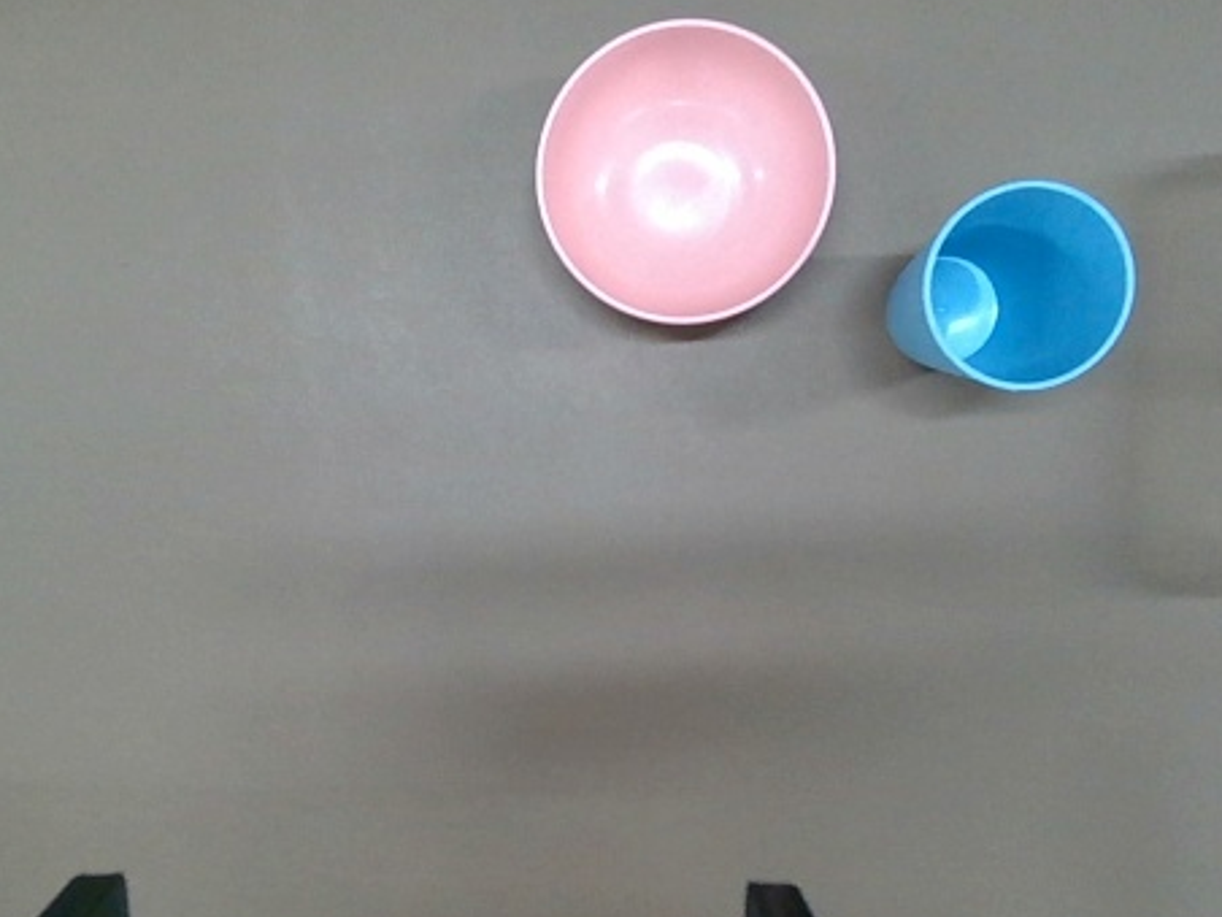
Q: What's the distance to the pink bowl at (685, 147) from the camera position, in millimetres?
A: About 513 millimetres.
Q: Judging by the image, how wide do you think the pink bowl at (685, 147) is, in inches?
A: About 5.4 inches.
